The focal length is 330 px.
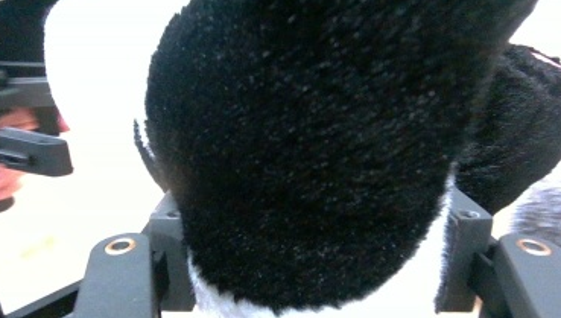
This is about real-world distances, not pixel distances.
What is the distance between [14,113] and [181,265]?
0.251 metres

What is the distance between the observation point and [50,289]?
0.271 m

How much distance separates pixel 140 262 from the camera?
0.064 m

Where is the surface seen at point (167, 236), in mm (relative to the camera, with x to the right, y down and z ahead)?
(-25, 17, 72)

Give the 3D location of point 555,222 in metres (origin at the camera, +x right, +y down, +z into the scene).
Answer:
(0.124, 0.029, 0.148)

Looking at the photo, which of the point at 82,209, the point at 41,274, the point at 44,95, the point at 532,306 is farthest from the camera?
the point at 82,209

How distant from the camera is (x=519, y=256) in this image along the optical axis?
65 millimetres

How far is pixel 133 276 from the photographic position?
0.196 feet

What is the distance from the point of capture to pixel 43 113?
252mm

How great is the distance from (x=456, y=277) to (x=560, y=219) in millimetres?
112

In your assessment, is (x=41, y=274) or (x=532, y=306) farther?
(x=41, y=274)

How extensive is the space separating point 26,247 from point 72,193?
0.065 m

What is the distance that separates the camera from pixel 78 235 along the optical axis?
0.309 meters

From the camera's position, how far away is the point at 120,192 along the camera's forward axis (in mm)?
336

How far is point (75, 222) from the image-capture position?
0.322 m

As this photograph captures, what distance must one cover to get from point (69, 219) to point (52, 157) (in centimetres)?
17.6

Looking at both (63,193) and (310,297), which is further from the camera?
(63,193)

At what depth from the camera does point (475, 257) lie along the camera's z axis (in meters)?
0.075

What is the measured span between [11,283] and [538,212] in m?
0.393

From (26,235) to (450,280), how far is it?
0.392 m

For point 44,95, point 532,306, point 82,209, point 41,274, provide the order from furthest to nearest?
point 82,209 → point 41,274 → point 44,95 → point 532,306

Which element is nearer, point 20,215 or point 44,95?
point 44,95

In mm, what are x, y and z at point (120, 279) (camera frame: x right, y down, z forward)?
(-29, 22, 59)
